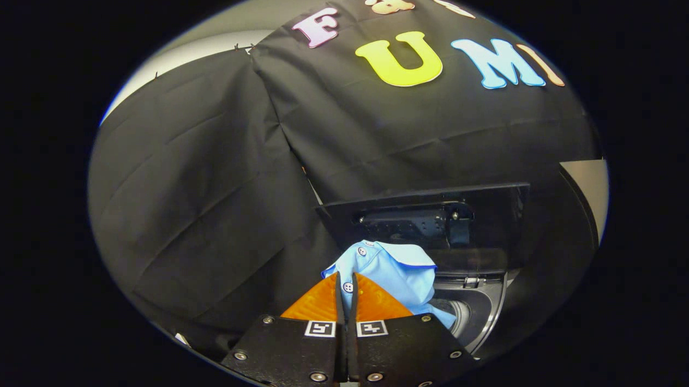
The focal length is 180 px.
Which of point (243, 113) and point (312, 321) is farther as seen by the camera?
point (243, 113)

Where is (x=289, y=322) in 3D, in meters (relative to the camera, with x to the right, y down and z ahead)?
(-0.028, 0.072, 0.062)

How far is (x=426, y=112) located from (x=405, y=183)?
0.36 metres

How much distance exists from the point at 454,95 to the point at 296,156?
0.72 meters

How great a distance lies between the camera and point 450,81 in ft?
1.50

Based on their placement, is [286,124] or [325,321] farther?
[286,124]

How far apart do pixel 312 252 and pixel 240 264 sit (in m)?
0.33

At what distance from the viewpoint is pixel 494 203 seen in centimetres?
16.6

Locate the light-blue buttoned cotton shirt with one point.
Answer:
(397, 269)

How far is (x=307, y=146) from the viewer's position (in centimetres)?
73.2

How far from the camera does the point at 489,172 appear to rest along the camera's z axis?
1.827ft

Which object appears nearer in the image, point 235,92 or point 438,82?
point 438,82

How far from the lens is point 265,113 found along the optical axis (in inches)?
26.92

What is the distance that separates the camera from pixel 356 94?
0.63 metres

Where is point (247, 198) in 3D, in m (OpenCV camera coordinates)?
(-0.373, 0.017, 0.620)

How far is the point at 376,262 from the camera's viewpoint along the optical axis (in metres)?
0.15

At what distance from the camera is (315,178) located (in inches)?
30.79

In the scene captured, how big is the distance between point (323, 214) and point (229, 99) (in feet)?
2.49
